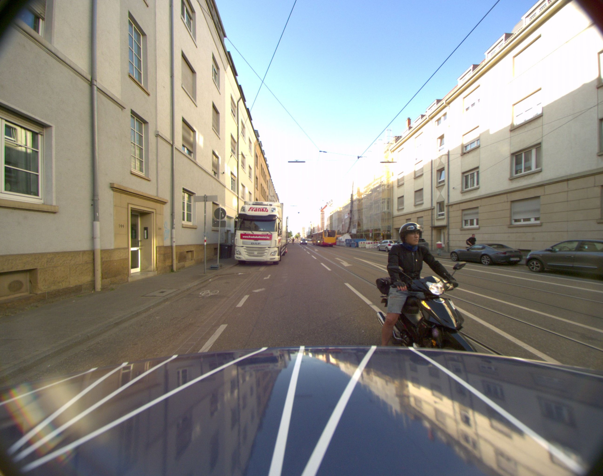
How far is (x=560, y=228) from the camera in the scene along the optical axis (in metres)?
11.7

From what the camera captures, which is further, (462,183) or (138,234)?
(462,183)

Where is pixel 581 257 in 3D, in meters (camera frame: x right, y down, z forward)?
(10.66, 0.67, 8.11)

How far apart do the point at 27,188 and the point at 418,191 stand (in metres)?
29.0

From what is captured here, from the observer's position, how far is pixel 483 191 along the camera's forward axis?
16445mm

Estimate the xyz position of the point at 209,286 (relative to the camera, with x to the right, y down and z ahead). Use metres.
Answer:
(-3.22, 1.60, 7.33)

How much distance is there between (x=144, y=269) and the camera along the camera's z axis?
7821mm

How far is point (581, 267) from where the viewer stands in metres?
8.10

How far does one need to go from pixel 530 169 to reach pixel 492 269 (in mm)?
7757

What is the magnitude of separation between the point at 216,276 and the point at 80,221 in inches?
180

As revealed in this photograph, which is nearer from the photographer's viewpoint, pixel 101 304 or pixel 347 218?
pixel 101 304

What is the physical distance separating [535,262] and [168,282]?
613 inches

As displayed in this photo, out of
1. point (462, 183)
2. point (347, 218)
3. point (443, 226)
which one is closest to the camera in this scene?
point (462, 183)

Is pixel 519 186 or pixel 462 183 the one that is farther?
pixel 462 183

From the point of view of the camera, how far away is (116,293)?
235 inches

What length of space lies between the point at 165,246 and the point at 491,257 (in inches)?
649

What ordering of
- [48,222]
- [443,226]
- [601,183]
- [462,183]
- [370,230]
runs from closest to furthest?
[48,222], [601,183], [462,183], [443,226], [370,230]

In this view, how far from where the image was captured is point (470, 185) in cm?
1785

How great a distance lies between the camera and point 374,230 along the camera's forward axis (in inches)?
1398

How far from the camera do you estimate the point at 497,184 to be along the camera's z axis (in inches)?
602

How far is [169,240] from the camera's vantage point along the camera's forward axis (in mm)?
8951

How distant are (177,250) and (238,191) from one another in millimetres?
11602

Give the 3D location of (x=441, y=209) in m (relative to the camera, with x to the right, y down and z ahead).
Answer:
(14.56, -3.27, 22.24)
